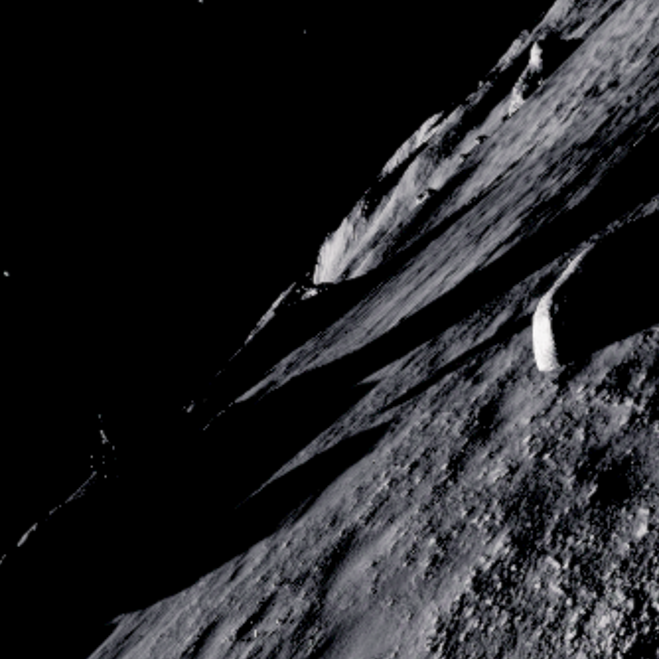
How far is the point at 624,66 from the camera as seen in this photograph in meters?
42.0

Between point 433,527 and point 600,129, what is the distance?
79.9 feet

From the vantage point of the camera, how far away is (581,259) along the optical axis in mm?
6753

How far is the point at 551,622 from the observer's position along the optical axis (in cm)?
310

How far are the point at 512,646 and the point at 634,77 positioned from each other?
36.2 m

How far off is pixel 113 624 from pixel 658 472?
10430 mm

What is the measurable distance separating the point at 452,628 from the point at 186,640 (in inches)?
189

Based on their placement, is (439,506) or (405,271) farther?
(405,271)

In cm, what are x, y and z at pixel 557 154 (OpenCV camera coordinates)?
(1041, -763, 2996)

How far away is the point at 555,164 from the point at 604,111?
6.90 meters

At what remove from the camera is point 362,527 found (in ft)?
20.7

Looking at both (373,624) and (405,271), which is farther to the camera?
(405,271)

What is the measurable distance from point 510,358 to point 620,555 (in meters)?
4.67

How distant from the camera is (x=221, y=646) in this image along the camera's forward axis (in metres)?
6.26

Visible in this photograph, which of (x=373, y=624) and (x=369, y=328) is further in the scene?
(x=369, y=328)

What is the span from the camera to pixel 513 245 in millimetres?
15699

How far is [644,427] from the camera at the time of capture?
4.17 m

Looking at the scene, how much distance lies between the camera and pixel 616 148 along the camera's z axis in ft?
57.6

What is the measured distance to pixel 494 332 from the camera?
946 centimetres

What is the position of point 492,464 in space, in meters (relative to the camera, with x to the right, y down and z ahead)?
(1.44, 1.20, 5.37)

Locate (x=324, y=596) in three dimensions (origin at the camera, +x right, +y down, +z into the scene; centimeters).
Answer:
(-4, 246, 547)

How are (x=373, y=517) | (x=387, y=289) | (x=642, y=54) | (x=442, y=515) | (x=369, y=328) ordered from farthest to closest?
(x=642, y=54)
(x=387, y=289)
(x=369, y=328)
(x=373, y=517)
(x=442, y=515)

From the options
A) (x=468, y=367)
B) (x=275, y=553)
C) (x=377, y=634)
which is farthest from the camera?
(x=468, y=367)
